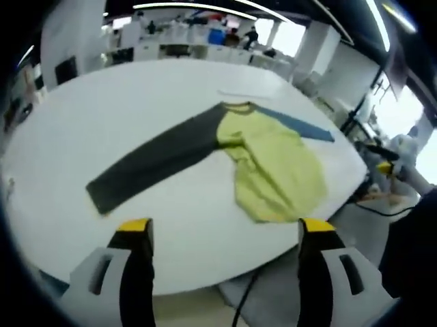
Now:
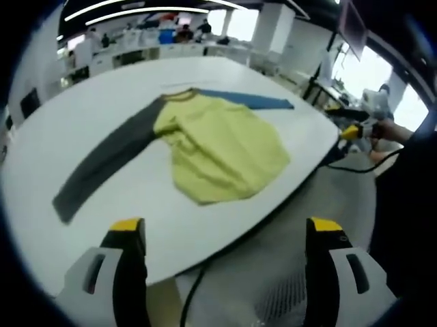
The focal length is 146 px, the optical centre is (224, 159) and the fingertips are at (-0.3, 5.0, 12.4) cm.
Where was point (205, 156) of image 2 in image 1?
[263, 177]
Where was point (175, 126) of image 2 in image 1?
[239, 141]
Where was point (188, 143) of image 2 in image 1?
[251, 162]
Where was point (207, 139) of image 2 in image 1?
[267, 161]
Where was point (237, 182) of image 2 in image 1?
[287, 206]
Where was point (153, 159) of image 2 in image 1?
[214, 170]
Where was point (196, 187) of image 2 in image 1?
[256, 206]
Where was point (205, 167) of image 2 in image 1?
[265, 189]
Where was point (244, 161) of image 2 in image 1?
[294, 188]
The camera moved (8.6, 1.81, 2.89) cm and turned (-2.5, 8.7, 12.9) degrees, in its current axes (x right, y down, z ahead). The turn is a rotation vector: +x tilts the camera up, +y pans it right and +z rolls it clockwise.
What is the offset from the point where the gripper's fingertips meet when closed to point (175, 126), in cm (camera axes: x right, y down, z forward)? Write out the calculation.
Same point in image 1: (239, 141)
Lens distortion: too large to triangulate
Depth: about 32.1 cm
Right of the camera: about -11.5 cm
Down from the camera: about -7.8 cm
Offset = (right, down, depth) - fingertips = (-11.5, -7.8, 32.1) - (-0.3, 5.0, 12.4) = (-11.2, -12.8, 19.7) cm
Between the fingers? no
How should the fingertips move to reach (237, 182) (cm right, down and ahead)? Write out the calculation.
Same point in image 1: (287, 206)
Lens distortion: too large to triangulate
Depth: about 27.7 cm
Right of the camera = (x - centre x) * depth / focal length = (237 - 224) * 27.7 / 146 = 2.5 cm
Down from the camera = (y - centre y) * depth / focal length = (182 - 159) * 27.7 / 146 = 4.4 cm
Offset = (right, down, depth) - fingertips = (2.5, 4.4, 27.7) - (-0.3, 5.0, 12.4) = (2.8, -0.6, 15.3) cm
Between the fingers? no
